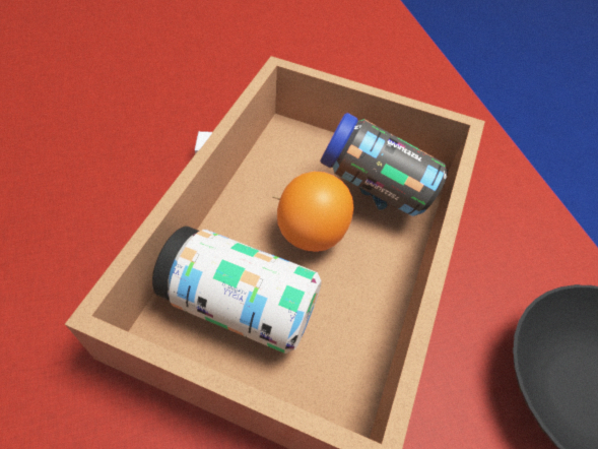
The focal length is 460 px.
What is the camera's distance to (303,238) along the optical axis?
17.09 inches

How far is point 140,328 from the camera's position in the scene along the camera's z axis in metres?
0.418

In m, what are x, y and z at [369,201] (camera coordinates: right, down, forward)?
(0.080, -0.026, 0.527)

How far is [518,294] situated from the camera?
471mm

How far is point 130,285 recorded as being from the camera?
1.278 ft

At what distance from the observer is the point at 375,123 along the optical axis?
555mm

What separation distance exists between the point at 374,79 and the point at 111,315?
0.485m

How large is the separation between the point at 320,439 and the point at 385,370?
0.123 metres

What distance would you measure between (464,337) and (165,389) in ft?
0.915

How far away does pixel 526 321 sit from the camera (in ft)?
1.345

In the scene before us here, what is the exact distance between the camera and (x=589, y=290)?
1.394ft

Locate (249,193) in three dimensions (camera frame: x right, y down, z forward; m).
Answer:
(-0.057, -0.035, 0.522)

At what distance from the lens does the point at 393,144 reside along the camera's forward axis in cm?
45.4
